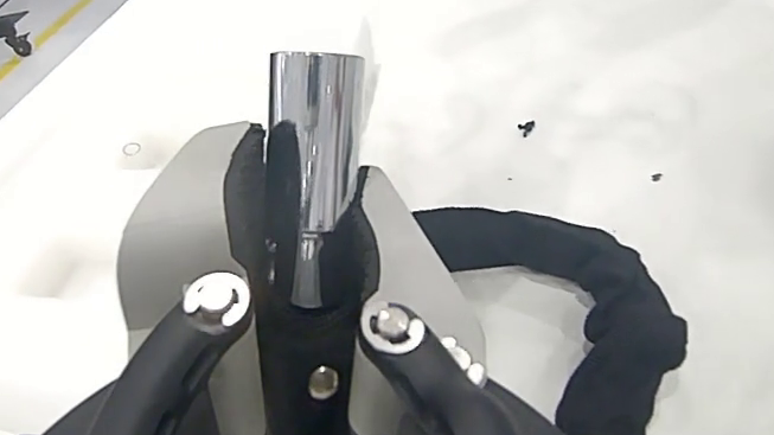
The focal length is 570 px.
estimated width of the cylinder (mm) = 17
the cylinder length (mm) = 48
the cylinder depth from viewpoint (mm) = 109
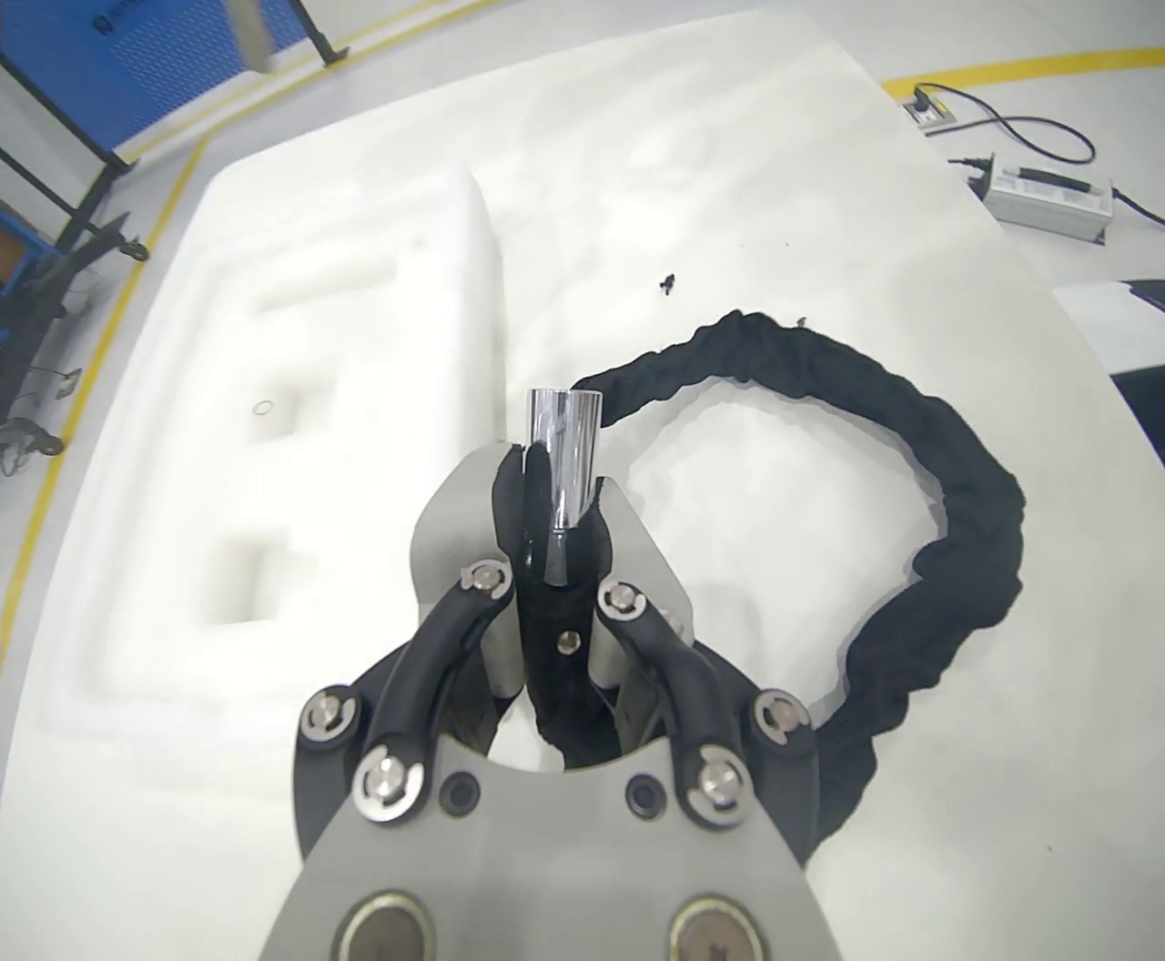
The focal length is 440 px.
the cylinder near x=564, y=419 depth from viewpoint (mm) = 107
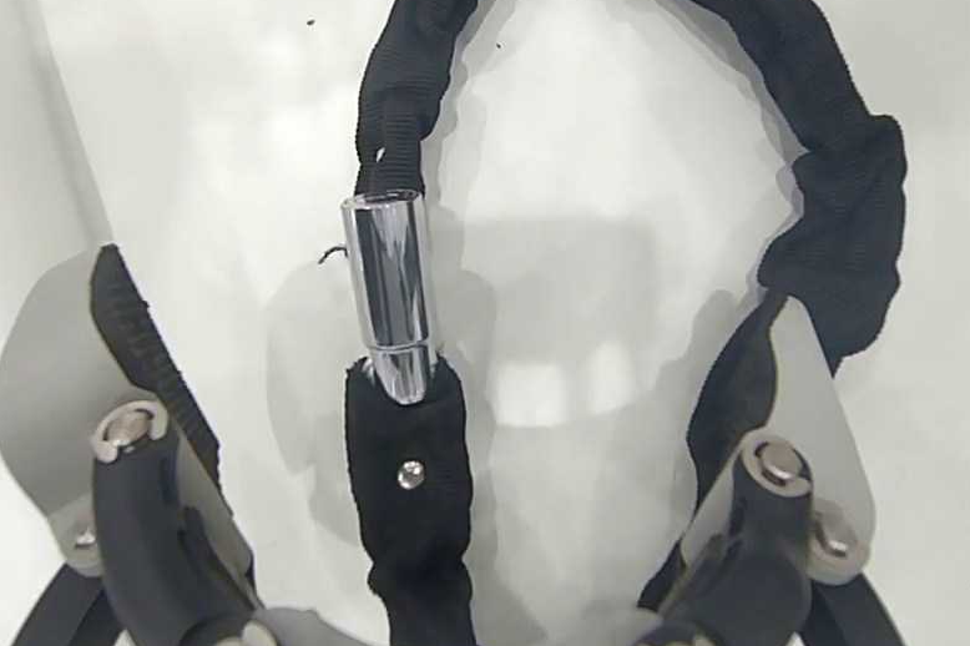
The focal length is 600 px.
the cylinder depth from viewpoint (mm) = 131
